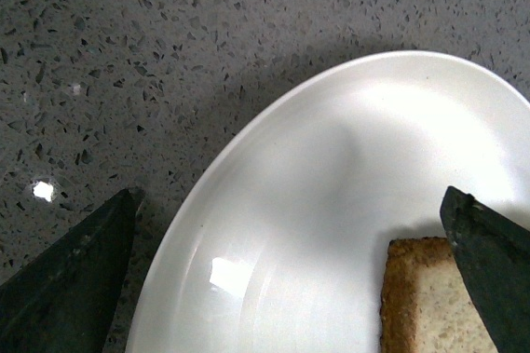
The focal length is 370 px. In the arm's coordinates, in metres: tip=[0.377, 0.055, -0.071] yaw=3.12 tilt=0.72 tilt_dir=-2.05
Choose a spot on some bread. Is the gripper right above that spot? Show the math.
Bread: pixel (428, 315)
Spot straight below the gripper: (270, 200)
Gap right in the image ≈ 0.056 m
Gap up in the image ≈ -0.038 m
Image right, in the arm's axes = (cos(yaw), sin(yaw)) = (cos(3.12), sin(3.12)) = (-1.000, 0.022)
Image up, in the arm's axes = (-sin(yaw), cos(yaw)) = (-0.022, -1.000)
Move = gap right × image right + gap up × image up = 0.056 × (-1.000, 0.022) + (-0.038) × (-0.022, -1.000) = (-0.055, 0.039) m
Target = tip + move = (0.377, 0.055) + (-0.055, 0.039) = (0.322, 0.094) m
Distance to move = √((-0.055)² + 0.039²) = 0.067 m
Lined up (within 0.02 m)? 0.067 ≥ 0.02, so no
